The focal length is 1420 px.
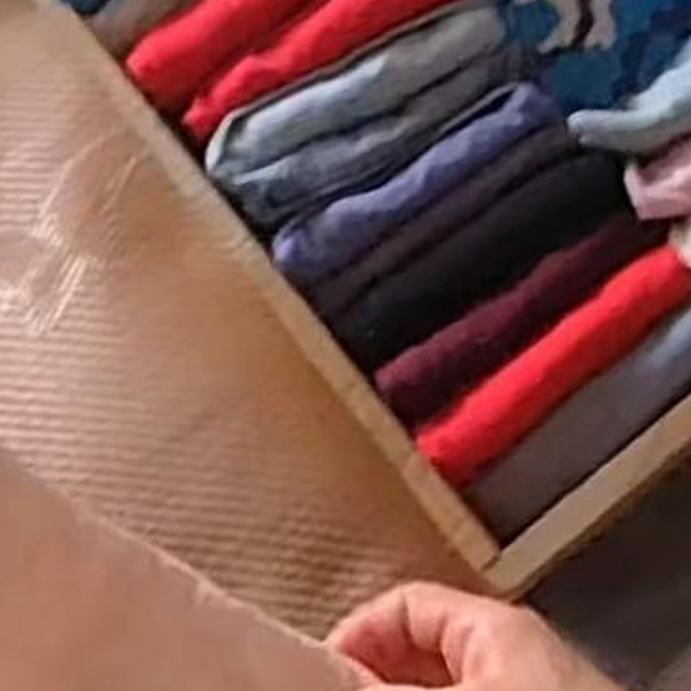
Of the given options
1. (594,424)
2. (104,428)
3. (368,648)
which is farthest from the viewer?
(104,428)

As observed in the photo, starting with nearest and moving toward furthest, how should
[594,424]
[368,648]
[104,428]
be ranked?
1. [368,648]
2. [594,424]
3. [104,428]

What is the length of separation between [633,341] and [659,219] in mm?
52

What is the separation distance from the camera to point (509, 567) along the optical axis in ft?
1.852

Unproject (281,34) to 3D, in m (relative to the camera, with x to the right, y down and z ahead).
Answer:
(-0.028, -0.136, 0.614)

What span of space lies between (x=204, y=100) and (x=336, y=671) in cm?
26.4

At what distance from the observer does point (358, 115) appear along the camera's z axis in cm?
60.7

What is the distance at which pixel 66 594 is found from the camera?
47.4 centimetres

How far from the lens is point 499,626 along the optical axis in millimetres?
464

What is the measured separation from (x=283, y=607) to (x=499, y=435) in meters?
0.120

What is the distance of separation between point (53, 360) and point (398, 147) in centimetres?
18.7

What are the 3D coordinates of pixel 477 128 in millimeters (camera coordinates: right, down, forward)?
(56, -92, 596)

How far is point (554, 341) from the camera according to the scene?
0.568 meters

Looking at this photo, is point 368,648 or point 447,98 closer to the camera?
point 368,648

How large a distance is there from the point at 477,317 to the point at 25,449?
212 mm

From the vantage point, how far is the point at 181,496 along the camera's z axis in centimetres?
62.2

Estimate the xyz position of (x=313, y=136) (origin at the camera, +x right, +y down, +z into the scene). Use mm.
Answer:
(-14, -90, 608)

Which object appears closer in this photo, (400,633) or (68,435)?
(400,633)

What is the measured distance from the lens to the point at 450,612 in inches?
18.84

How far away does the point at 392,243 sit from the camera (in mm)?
600

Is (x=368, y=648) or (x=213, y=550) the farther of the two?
(x=213, y=550)

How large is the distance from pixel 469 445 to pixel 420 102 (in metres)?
0.148

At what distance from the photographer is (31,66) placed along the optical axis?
28.52 inches
